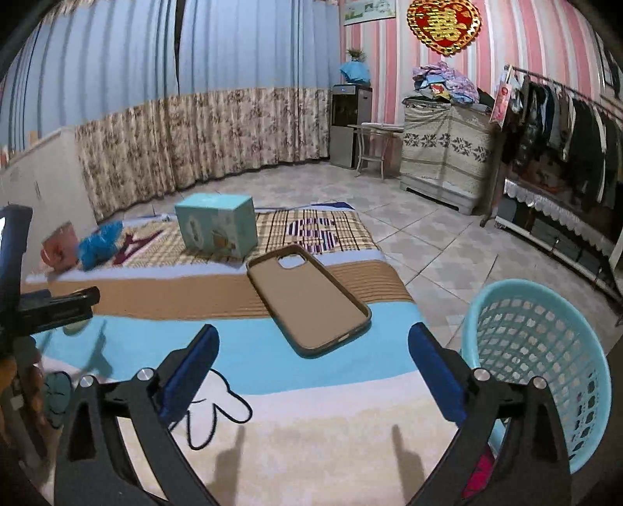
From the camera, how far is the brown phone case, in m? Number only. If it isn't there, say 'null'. 0.24
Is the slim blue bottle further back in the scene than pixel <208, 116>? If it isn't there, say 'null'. null
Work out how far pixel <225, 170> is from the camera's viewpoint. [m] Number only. 2.32
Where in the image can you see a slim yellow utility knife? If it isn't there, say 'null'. null
